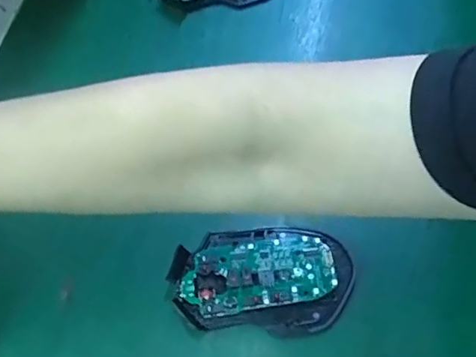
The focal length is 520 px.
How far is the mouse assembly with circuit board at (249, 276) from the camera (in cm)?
33.8
